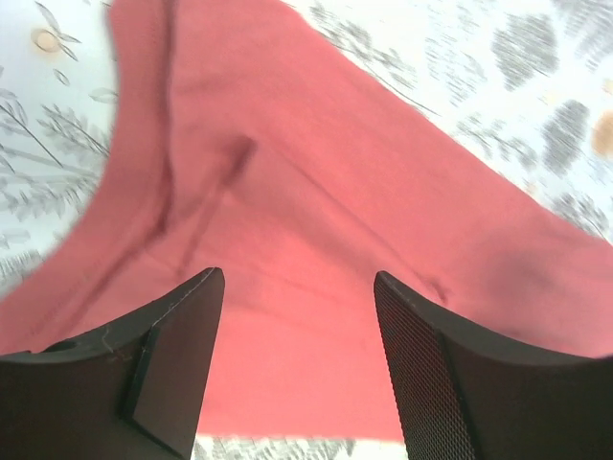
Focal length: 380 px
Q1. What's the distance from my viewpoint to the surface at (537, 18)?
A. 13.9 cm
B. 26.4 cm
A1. B

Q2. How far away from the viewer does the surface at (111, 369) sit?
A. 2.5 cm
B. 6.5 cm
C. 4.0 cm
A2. B

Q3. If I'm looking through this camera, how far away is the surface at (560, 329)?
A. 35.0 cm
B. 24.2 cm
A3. A

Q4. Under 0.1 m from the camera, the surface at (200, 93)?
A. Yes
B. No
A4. B

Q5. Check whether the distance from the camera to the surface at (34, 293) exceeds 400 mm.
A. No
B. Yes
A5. A

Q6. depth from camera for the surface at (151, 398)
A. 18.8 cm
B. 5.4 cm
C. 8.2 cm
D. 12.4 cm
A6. C

